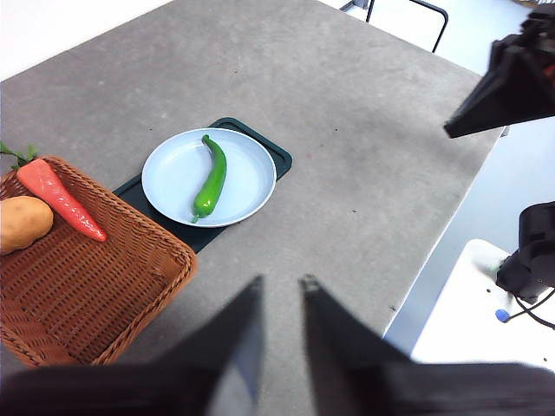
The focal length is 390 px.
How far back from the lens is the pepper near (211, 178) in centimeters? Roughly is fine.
About 60 centimeters.
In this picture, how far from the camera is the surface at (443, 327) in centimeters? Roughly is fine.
It's 51 centimeters away.
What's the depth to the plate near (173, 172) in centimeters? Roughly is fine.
Its depth is about 63 centimeters.
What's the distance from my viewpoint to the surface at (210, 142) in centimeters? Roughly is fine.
About 66 centimeters from the camera.
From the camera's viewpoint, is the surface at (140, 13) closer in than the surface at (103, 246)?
no
